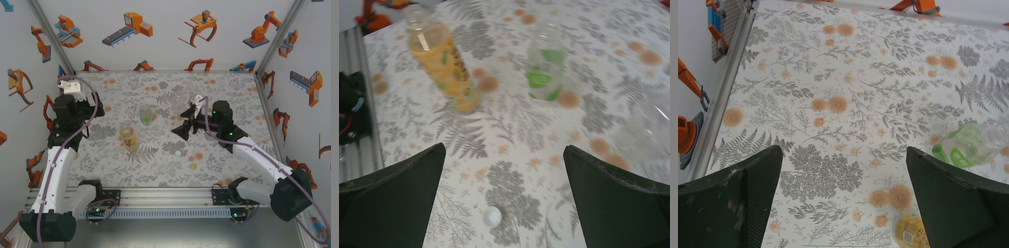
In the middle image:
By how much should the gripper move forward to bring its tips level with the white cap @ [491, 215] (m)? 0.014 m
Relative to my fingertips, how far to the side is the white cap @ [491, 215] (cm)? Left: 2.0 cm
